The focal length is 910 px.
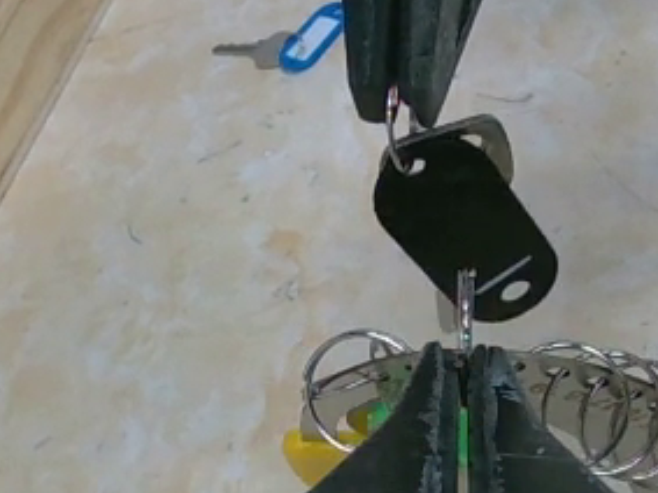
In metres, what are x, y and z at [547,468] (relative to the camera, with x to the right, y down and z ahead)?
(0.023, 0.023, 0.092)

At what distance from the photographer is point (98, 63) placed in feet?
1.774

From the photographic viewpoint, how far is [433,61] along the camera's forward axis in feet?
0.451

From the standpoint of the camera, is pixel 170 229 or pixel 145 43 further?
pixel 145 43

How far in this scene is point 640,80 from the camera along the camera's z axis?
0.358m

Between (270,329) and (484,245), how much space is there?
21.9 centimetres

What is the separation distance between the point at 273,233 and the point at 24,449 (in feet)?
0.438

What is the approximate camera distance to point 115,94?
51.5 cm

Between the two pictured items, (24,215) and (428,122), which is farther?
(24,215)

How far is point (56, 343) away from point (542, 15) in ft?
0.855

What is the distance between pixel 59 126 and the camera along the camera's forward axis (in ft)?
1.703

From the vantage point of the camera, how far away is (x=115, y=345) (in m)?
0.401

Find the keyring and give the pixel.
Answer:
[638, 424]

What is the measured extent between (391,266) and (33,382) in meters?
0.167

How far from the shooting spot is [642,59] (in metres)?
0.363

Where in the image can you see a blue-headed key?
(305, 43)

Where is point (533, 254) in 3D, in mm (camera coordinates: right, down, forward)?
(36, 1, 159)

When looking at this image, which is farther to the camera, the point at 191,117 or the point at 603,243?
the point at 191,117

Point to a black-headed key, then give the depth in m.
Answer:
[468,231], 0.156 m

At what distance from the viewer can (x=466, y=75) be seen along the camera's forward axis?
403mm
